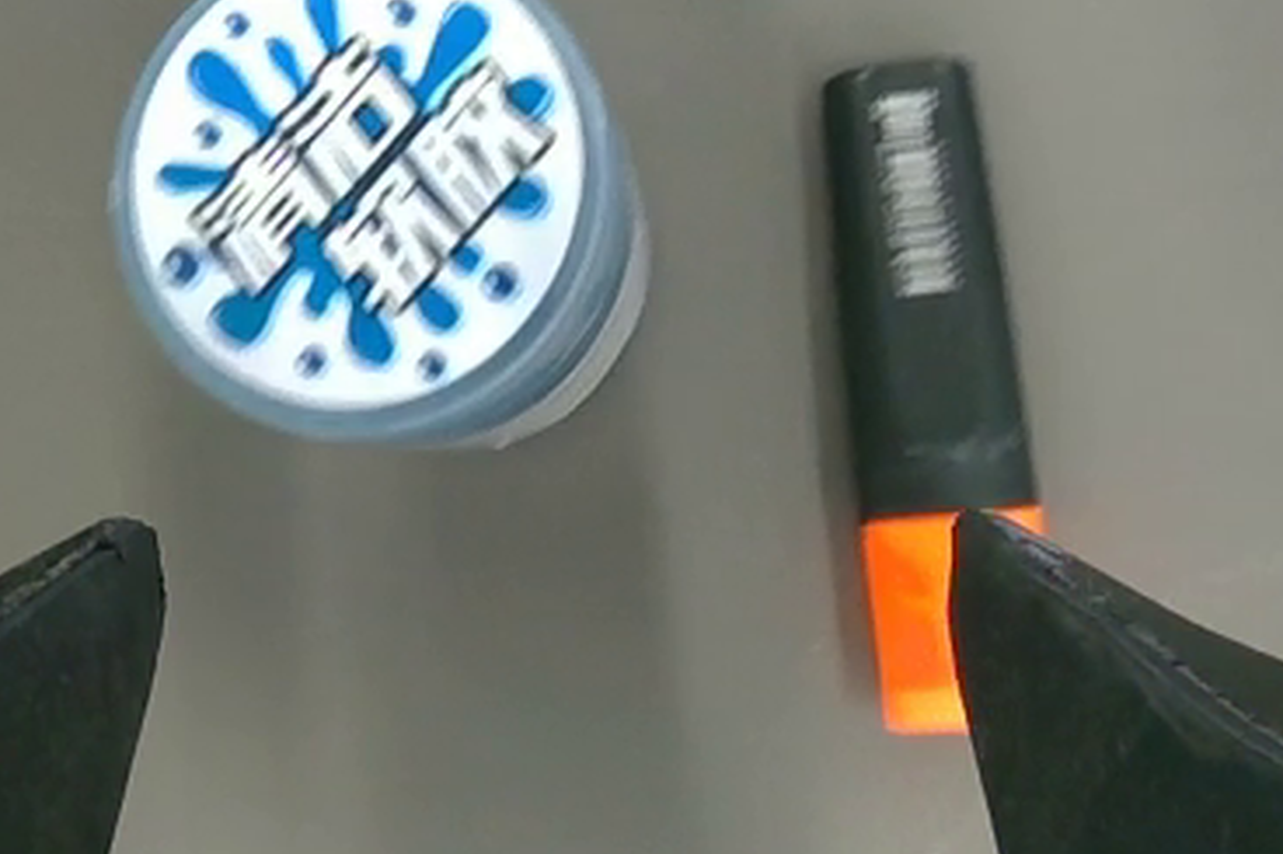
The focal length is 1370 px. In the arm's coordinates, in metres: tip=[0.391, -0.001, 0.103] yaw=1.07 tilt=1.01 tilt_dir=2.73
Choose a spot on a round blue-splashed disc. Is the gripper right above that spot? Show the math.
Round blue-splashed disc: pixel (374, 214)
Where the gripper would land: (619, 553)
Error right in the image ≈ -0.023 m
Error up in the image ≈ 0.041 m
Image right, in the arm's axes = (cos(yaw), sin(yaw)) = (cos(1.07), sin(1.07)) = (0.480, 0.877)
Image up, in the arm's axes = (-sin(yaw), cos(yaw)) = (-0.877, 0.480)
Move = error right × image right + error up × image up = -0.023 × (0.480, 0.877) + 0.041 × (-0.877, 0.480) = (-0.047, 0.000) m
Target = tip + move = (0.391, -0.001) + (-0.047, 0.000) = (0.344, -0.001) m
Distance to move = √((-0.047)² + 0.000²) = 0.047 m
Lined up (within 0.02 m)? 0.047 ≥ 0.02, so no
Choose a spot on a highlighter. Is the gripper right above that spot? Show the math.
Highlighter: pixel (932, 392)
Where the gripper would land: (619, 553)
Error right in the image ≈ 0.050 m
Error up in the image ≈ 0.025 m
Image right, in the arm's axes = (cos(yaw), sin(yaw)) = (cos(1.07), sin(1.07)) = (0.480, 0.877)
Image up, in the arm's axes = (-sin(yaw), cos(yaw)) = (-0.877, 0.480)
Move = error right × image right + error up × image up = 0.050 × (0.480, 0.877) + 0.025 × (-0.877, 0.480) = (0.002, 0.056) m
Target = tip + move = (0.391, -0.001) + (0.002, 0.056) = (0.393, 0.055) m
Distance to move = √(0.002² + 0.056²) = 0.056 m
Lined up (within 0.02 m)? 0.056 ≥ 0.02, so no
